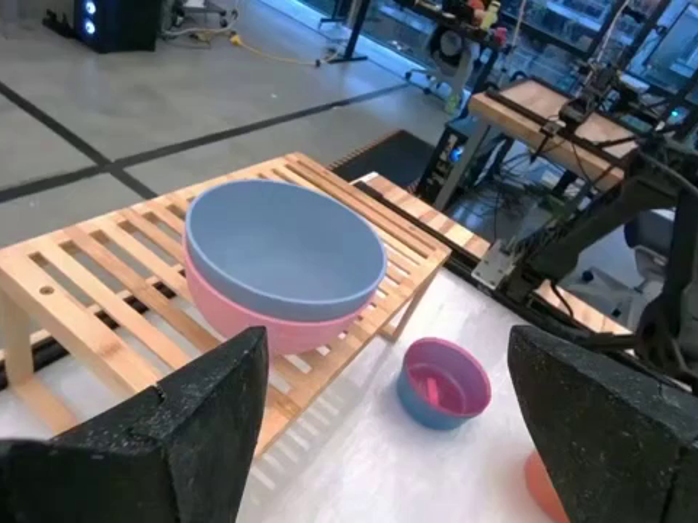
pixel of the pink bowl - (300, 327)
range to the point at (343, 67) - 4.78 meters.
